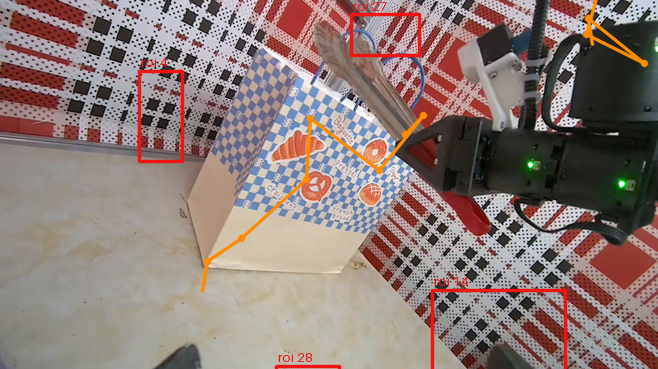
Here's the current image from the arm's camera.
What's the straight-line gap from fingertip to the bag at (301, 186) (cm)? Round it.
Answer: roughly 34cm
